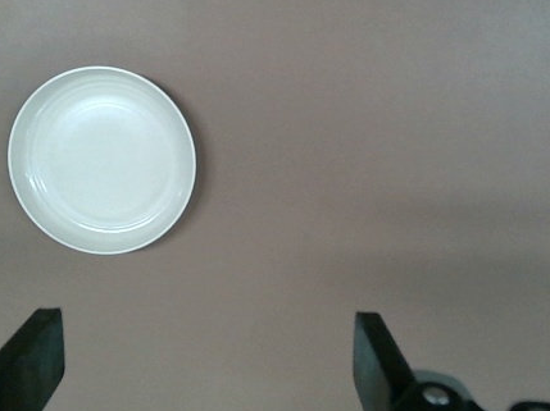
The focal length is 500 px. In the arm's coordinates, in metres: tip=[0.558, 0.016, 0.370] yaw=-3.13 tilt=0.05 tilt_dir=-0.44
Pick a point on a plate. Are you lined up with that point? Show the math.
Plate: at (101, 144)
Where the gripper would land: (248, 165)
Gap right in the image ≈ -0.157 m
Gap up in the image ≈ 0.026 m
Image right, in the arm's axes = (cos(yaw), sin(yaw)) = (cos(-3.13), sin(-3.13)) = (-1.000, -0.012)
Image up, in the arm's axes = (-sin(yaw), cos(yaw)) = (0.012, -1.000)
Move = gap right · image right + gap up · image up = -0.157 · (-1.000, -0.012) + 0.026 · (0.012, -1.000) = (0.157, -0.024) m
New position = tip + move = (0.558, 0.016) + (0.157, -0.024) = (0.715, -0.008) m
Length of the move = √(0.157² + (-0.024)²) = 0.159 m
Lined up (within 0.02 m)? 0.159 ≥ 0.02, so no
